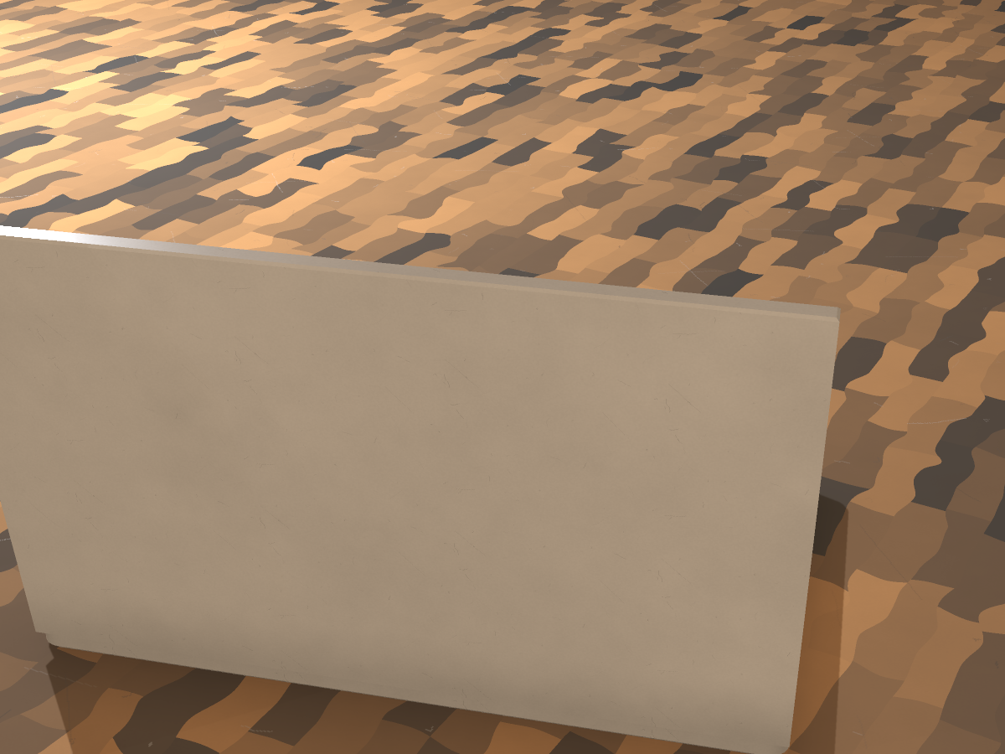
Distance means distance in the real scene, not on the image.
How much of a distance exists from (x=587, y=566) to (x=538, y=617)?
0.033 m

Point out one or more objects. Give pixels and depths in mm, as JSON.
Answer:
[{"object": "laptop", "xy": [417, 480], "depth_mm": 547}]

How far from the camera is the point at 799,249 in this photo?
3.470 ft

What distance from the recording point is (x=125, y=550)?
0.601m

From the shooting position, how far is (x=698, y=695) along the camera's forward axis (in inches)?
22.66

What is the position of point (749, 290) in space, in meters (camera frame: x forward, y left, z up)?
(0.993, -0.159, 0.056)

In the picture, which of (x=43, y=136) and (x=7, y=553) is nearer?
(x=7, y=553)

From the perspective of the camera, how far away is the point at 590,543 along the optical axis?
0.545 metres

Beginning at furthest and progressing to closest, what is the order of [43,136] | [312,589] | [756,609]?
[43,136] → [312,589] → [756,609]

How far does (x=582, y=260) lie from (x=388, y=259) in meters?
0.130

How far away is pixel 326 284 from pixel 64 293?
0.320 ft

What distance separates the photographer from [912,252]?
1054 millimetres

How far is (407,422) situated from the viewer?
533 millimetres

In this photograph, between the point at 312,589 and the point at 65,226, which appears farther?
the point at 65,226

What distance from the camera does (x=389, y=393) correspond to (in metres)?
0.527

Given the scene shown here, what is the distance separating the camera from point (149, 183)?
116.7 cm

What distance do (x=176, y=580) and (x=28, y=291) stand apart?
0.133m

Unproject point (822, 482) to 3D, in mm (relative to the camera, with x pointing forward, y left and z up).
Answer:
(774, -160, -53)
